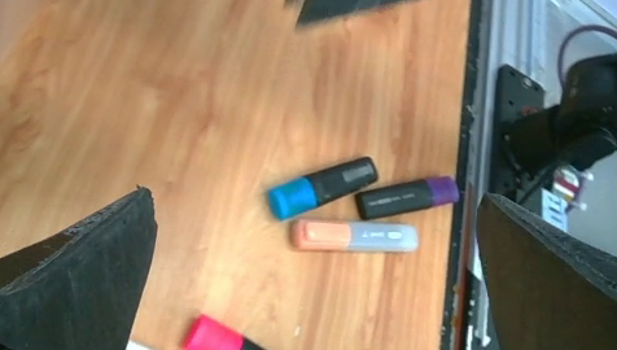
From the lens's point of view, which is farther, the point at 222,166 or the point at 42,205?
the point at 222,166

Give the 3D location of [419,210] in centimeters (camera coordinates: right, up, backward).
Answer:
(10.1, -3.2, -51.4)

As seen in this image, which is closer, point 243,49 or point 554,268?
point 554,268

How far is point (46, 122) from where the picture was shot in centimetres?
37.0

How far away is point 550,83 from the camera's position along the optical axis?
2.213 ft

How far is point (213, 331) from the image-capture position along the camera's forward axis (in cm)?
37.6

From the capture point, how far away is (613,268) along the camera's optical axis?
9.5 cm

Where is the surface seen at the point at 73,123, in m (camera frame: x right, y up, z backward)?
(-0.158, 0.035, -0.378)

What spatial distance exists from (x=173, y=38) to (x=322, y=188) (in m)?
0.166

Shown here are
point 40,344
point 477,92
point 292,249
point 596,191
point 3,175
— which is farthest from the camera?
point 596,191

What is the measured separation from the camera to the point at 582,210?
0.632 metres

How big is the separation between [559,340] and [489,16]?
24.26 inches

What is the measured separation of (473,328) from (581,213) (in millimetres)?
222

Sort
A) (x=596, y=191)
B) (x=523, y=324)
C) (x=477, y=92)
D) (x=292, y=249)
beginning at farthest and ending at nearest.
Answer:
(x=596, y=191), (x=477, y=92), (x=292, y=249), (x=523, y=324)

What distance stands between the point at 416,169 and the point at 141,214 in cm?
41.3

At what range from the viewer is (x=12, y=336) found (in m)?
0.081

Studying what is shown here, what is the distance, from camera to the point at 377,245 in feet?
1.519

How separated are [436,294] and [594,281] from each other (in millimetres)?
424

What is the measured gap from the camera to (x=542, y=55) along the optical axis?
0.682 m

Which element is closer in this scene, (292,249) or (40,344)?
(40,344)

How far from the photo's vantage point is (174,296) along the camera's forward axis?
0.385 meters

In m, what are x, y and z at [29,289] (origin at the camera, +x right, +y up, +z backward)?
(-0.042, -0.017, -0.086)

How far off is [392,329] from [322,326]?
0.220 ft
